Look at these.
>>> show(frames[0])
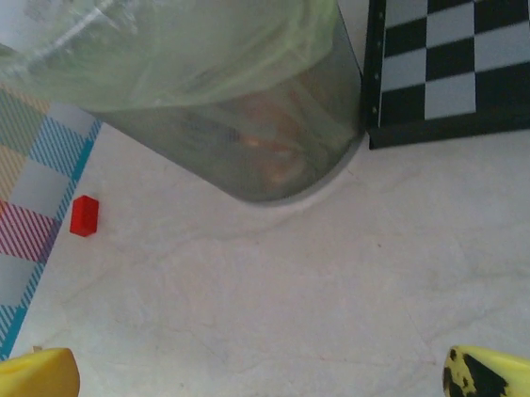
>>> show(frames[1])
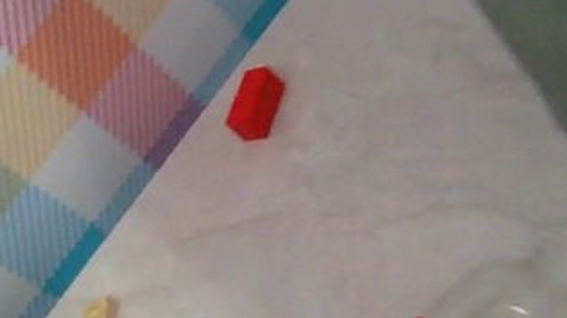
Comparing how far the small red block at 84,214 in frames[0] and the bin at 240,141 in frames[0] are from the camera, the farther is the small red block.
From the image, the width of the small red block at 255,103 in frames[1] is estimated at 40 millimeters.
